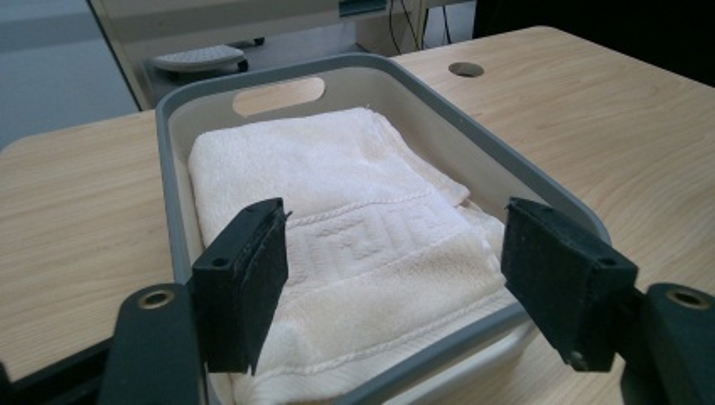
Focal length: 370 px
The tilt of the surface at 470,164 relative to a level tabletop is 87 degrees.
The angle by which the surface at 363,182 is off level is 18 degrees.
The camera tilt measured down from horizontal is 44 degrees.
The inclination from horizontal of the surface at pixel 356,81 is 83 degrees.
